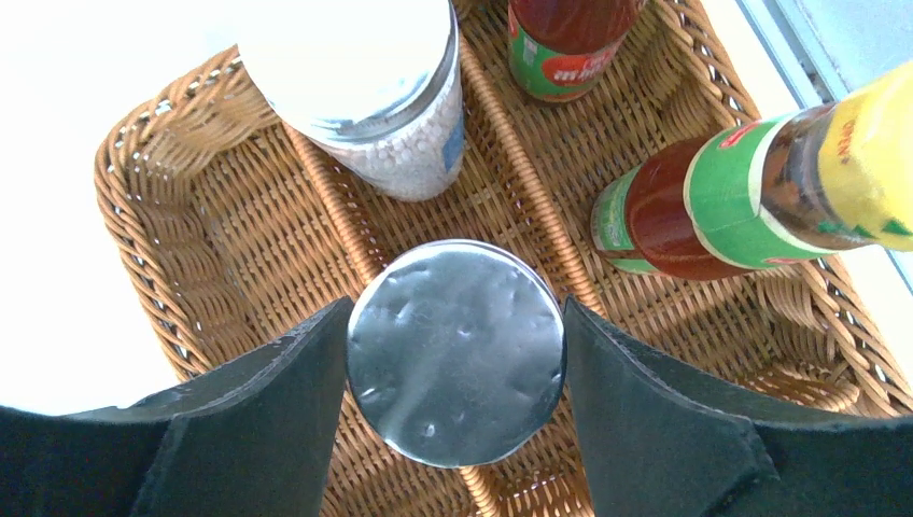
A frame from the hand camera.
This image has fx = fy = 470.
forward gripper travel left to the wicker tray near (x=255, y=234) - 101 mm
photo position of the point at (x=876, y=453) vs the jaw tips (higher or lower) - lower
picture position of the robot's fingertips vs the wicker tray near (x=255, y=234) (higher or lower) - lower
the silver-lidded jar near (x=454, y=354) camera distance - 113 mm
